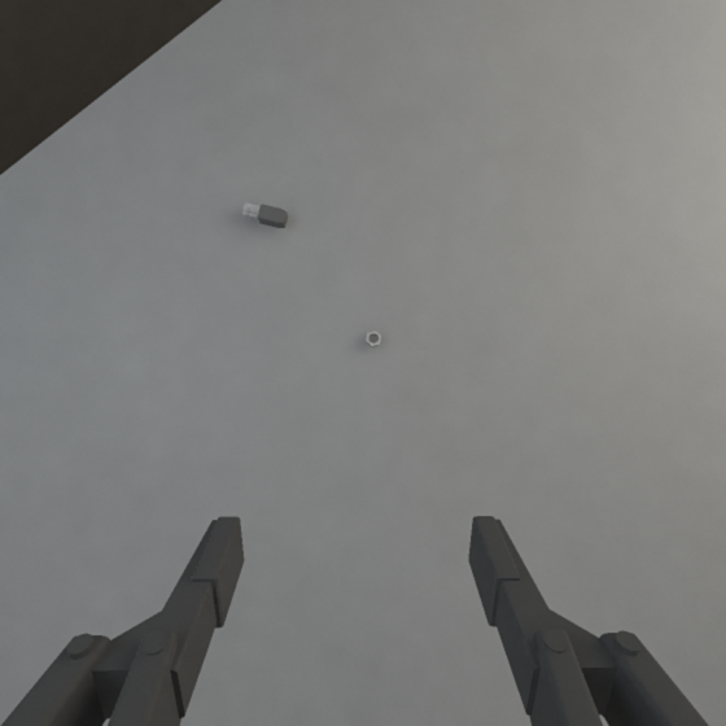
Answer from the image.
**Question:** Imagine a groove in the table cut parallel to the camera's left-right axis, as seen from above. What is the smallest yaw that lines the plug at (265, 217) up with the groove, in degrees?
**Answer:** 13°.

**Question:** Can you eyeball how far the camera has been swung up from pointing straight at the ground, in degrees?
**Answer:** 8°.

